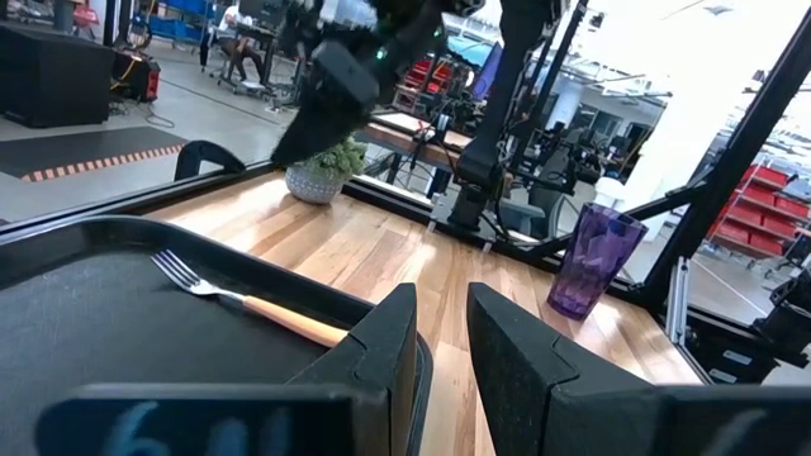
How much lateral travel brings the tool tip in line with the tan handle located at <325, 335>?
Left by 84 millimeters.
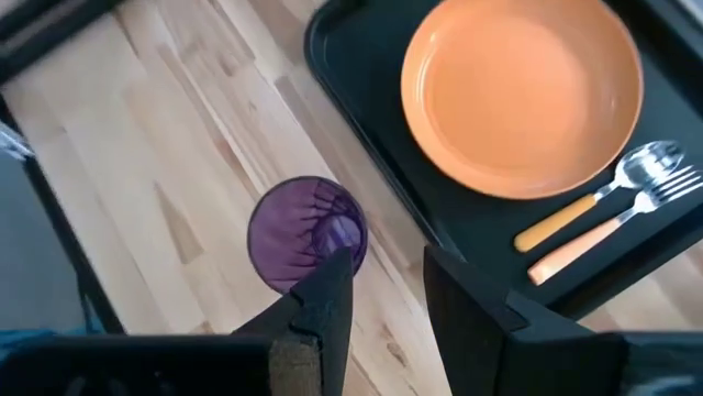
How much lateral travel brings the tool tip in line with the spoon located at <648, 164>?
Right by 301 millimeters.
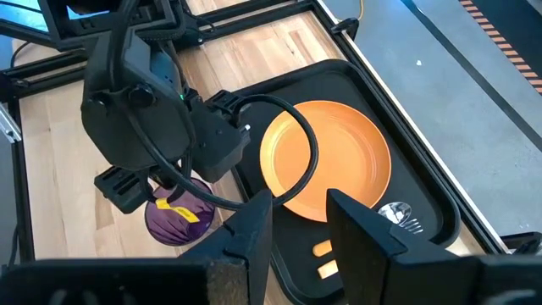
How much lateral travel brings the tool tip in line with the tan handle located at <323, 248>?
Right by 71 millimeters.
